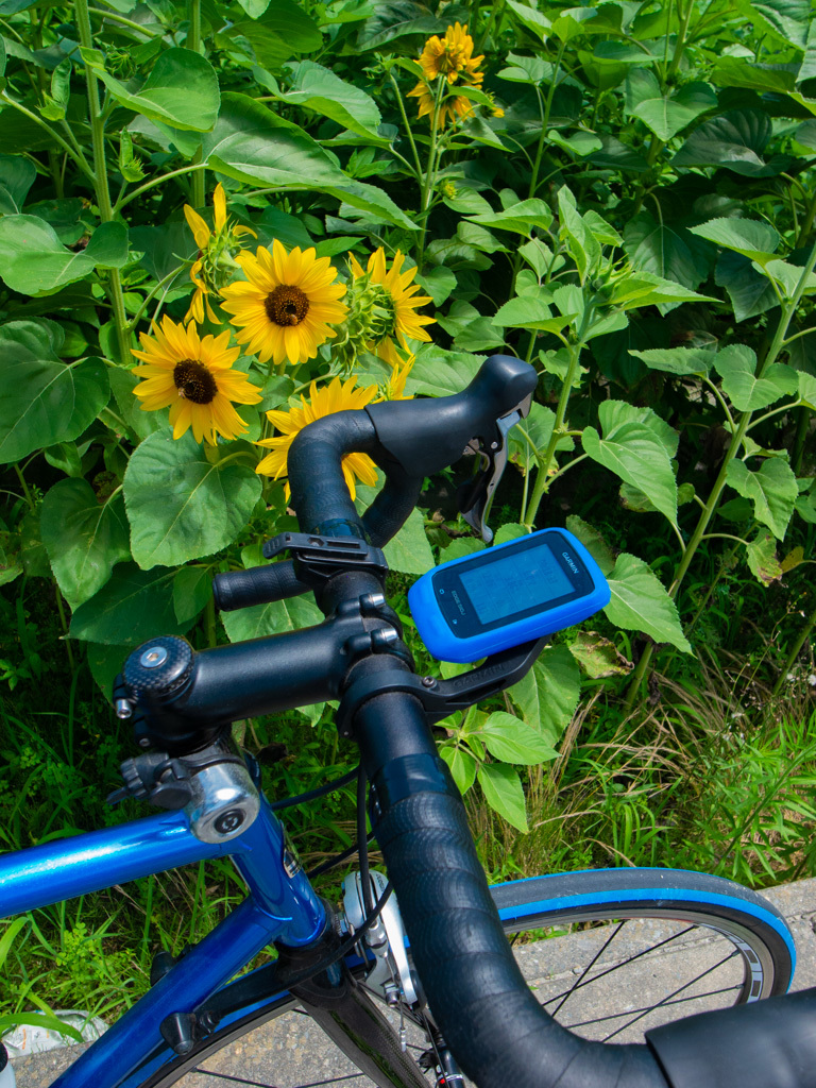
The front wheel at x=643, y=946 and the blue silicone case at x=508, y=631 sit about 37.7 in from each other.
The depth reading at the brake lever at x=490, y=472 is 32.5 in.
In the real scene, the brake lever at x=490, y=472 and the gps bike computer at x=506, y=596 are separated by 5.6 in, point to point.
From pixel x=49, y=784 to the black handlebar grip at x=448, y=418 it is 35.2 in.
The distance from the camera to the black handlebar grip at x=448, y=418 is 31.2 in.
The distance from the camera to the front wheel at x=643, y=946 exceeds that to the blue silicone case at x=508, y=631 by 32.4 in.
